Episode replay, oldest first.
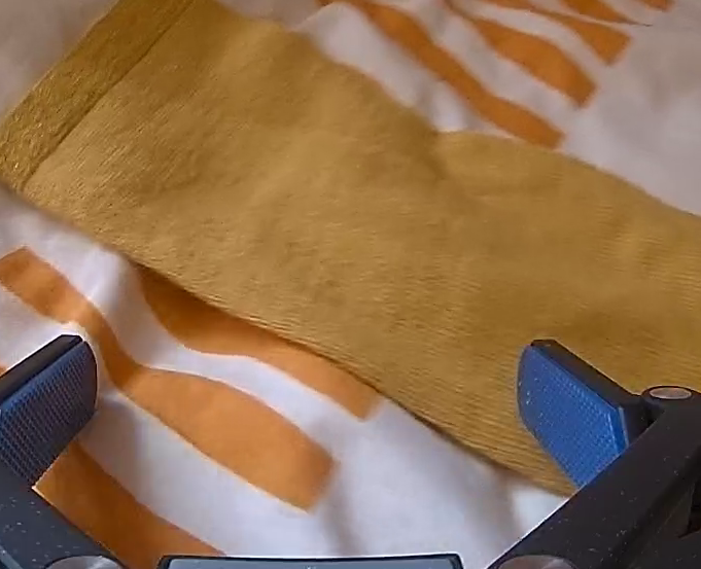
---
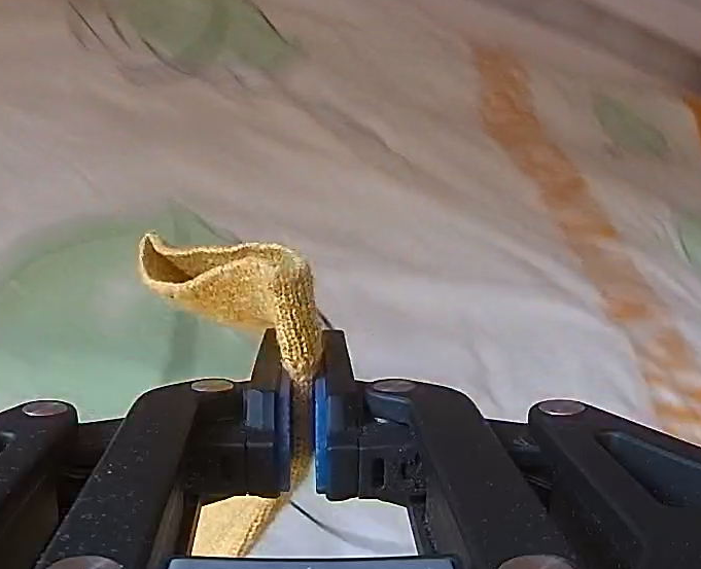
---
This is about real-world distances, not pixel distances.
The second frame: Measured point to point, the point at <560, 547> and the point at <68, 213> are 48.8cm apart.
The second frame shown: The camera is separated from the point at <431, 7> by 109.6cm.
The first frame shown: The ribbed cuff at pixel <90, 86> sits 19.3cm from the camera.
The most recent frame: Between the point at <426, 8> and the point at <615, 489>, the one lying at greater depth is the point at <426, 8>.
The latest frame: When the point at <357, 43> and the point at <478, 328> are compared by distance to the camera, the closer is the point at <478, 328>.
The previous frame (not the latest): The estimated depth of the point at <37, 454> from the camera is 11.1cm.
